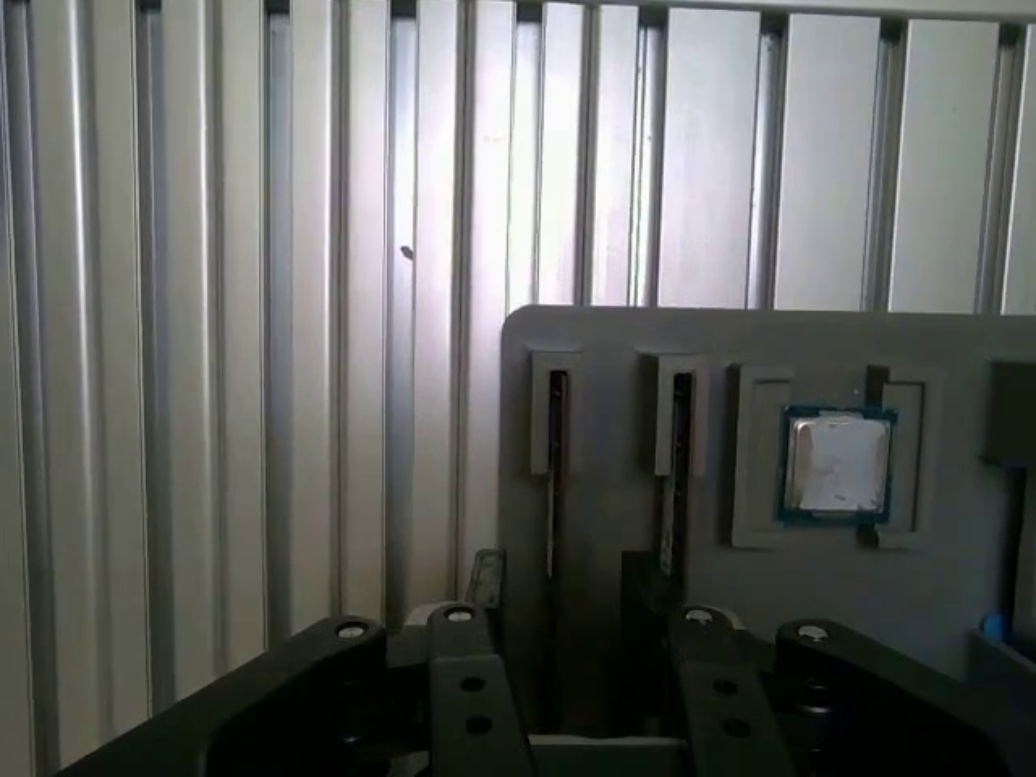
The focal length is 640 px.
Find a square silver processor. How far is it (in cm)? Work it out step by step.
Position in the image: (836, 449)
Endpoints: (833, 514), (841, 413)
Size in the image = √((841 - 833)² + (514 - 413)²) = 101 px
Actual size ≈ 3.2 cm
Distance from the camera = focal length · actual size / size in the image = 640 · 3.2 / 101 = 20.3 cm
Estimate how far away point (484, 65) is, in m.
0.20
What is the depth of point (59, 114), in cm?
20.3
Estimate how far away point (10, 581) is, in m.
0.22
